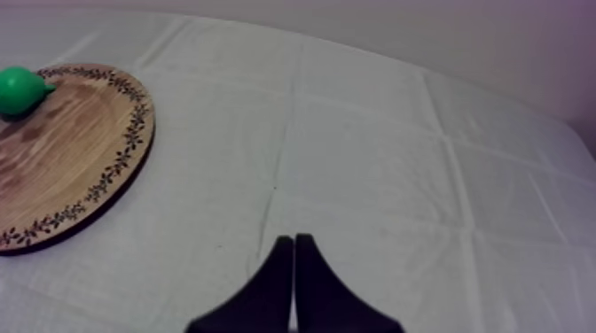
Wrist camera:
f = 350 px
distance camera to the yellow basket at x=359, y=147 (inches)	No yellow basket in this image
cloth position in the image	x=400, y=177
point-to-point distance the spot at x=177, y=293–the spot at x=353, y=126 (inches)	11.7
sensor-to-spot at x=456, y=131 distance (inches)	19.5
